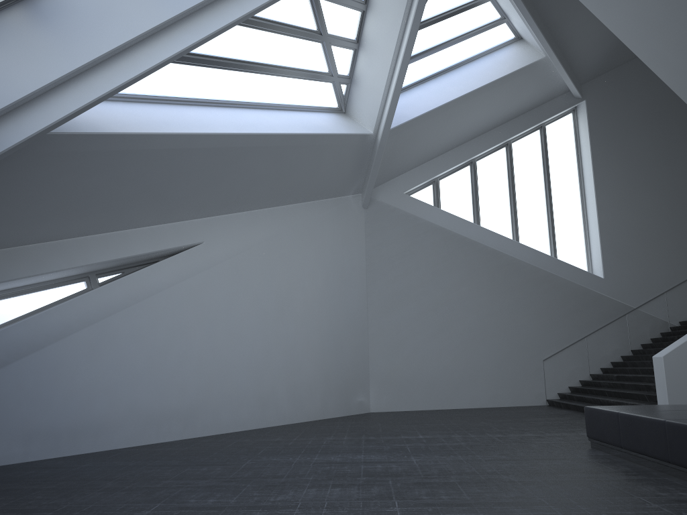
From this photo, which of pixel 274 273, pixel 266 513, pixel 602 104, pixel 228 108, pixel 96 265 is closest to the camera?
pixel 266 513

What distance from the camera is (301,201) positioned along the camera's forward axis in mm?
14432

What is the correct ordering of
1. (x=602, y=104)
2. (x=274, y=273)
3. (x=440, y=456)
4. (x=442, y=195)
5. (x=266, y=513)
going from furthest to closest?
1. (x=602, y=104)
2. (x=442, y=195)
3. (x=274, y=273)
4. (x=440, y=456)
5. (x=266, y=513)

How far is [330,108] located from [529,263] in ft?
25.1

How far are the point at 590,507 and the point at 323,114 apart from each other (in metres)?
11.3

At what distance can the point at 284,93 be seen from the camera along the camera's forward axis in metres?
13.1

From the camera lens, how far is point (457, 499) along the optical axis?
17.5 feet

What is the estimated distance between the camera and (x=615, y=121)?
63.8 feet

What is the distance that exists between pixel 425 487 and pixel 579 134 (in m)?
16.6

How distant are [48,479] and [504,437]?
6.72 m

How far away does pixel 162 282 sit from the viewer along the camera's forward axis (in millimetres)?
10565

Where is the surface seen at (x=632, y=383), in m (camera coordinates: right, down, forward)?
(6.88, 3.00, 14.18)

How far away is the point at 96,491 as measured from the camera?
6.05m

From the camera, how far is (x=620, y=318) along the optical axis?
59.5 feet

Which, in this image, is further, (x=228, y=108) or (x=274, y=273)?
(x=274, y=273)

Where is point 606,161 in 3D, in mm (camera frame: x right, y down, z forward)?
(8421, -3087, 19075)

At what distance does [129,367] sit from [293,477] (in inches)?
172

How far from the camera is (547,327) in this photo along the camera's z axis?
57.3 ft

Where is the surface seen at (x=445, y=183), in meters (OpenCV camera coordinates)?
(3.13, -2.27, 18.22)

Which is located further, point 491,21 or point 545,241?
point 545,241

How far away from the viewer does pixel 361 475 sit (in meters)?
6.66

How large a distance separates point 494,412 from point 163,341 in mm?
8682

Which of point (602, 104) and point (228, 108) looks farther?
point (602, 104)
